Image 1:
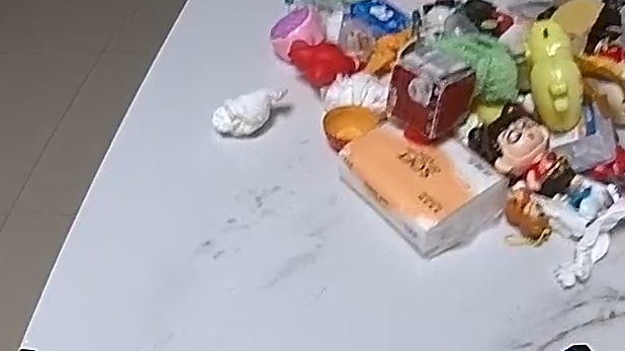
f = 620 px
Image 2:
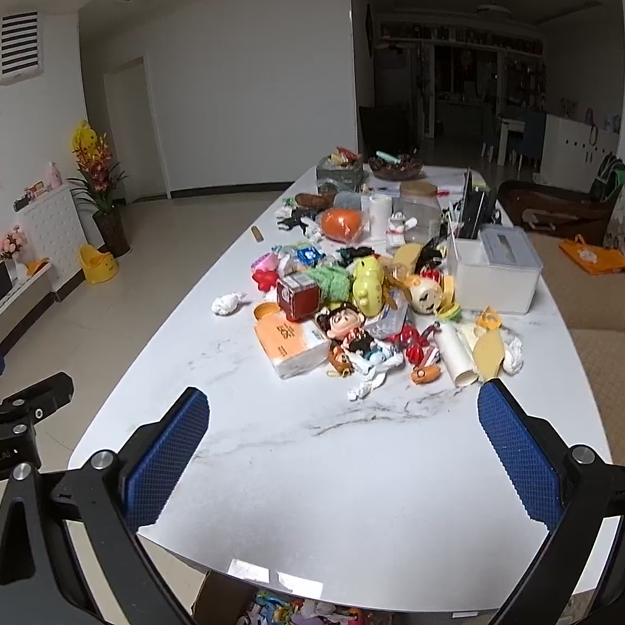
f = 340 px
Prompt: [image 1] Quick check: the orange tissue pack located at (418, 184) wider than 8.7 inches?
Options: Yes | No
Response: No

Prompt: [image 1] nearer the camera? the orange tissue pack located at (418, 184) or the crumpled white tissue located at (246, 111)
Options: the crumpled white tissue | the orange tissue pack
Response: the orange tissue pack

